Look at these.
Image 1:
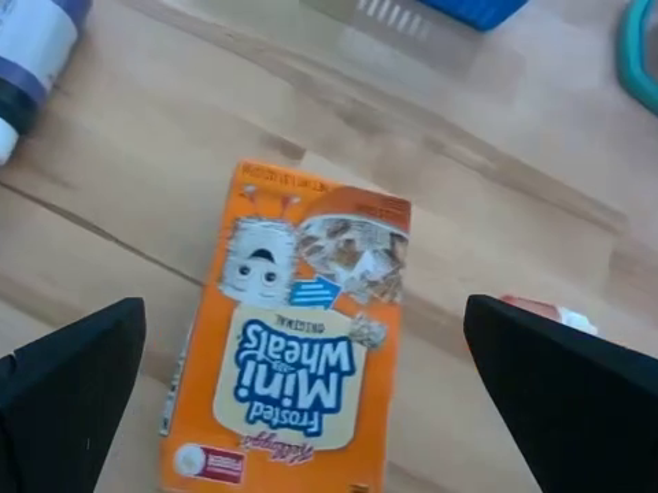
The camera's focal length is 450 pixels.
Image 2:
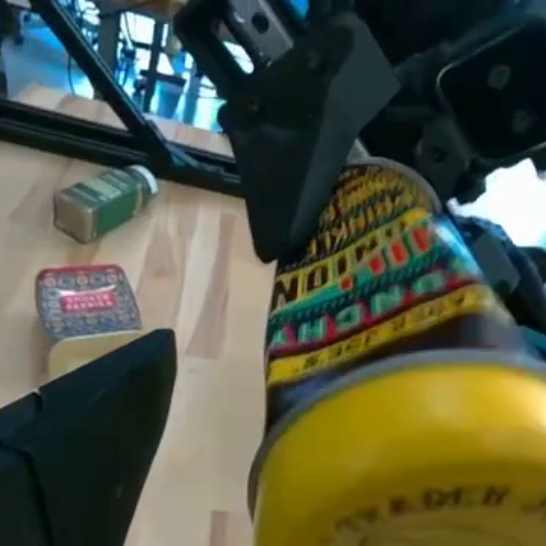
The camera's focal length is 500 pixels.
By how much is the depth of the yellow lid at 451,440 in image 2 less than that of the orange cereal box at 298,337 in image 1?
110 millimetres
